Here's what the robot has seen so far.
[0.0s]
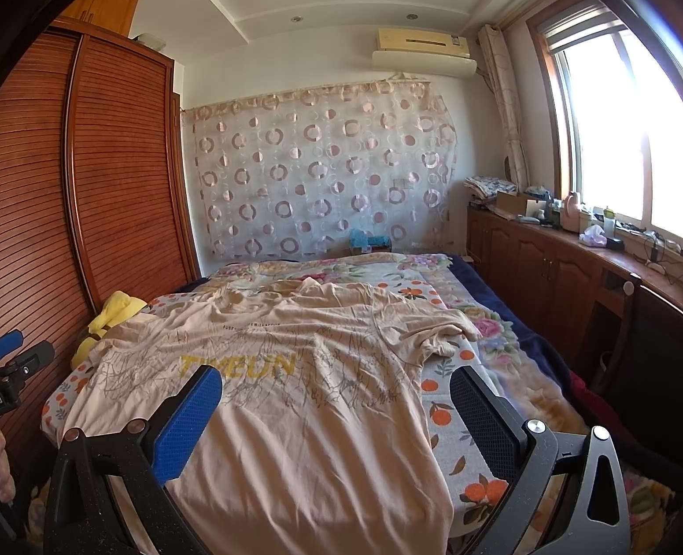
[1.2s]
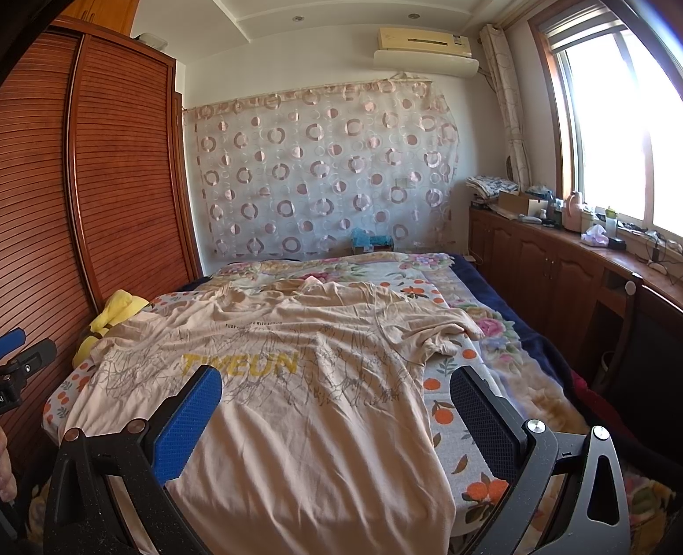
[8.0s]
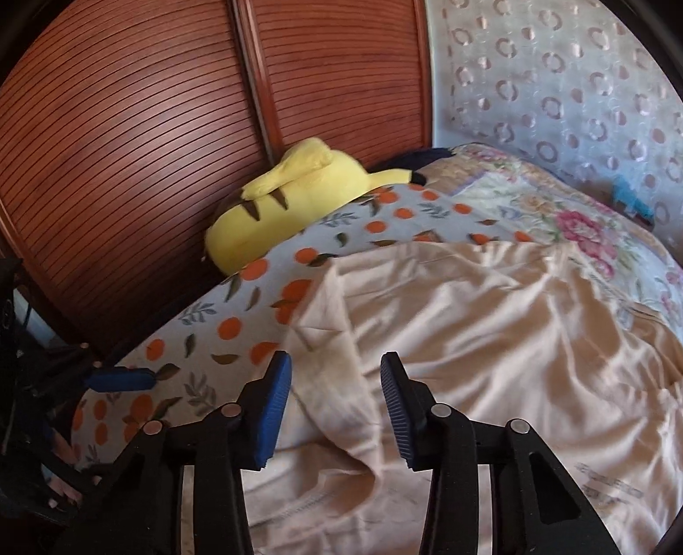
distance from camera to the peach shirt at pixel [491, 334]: 0.14 m.
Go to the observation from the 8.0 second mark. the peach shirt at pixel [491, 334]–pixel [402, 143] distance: 0.91 m.
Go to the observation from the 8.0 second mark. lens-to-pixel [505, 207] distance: 0.69 m.
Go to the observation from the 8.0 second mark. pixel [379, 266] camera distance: 0.20 m.
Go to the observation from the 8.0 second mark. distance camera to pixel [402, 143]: 0.88 m.
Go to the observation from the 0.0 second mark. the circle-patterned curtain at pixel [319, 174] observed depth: 2.00 m.
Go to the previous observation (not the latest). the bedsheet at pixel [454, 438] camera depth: 0.20 m.
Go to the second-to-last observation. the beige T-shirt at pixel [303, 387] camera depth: 0.28 m.
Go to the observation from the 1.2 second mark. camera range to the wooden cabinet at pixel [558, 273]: 1.05 m.
